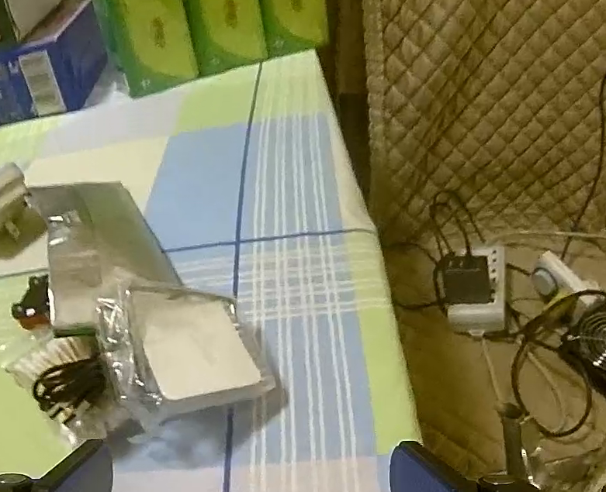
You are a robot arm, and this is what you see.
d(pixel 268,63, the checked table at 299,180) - 248 millimeters
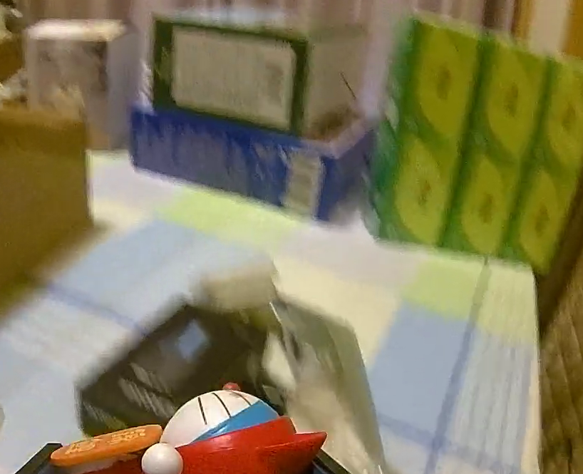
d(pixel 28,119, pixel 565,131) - 600 millimeters
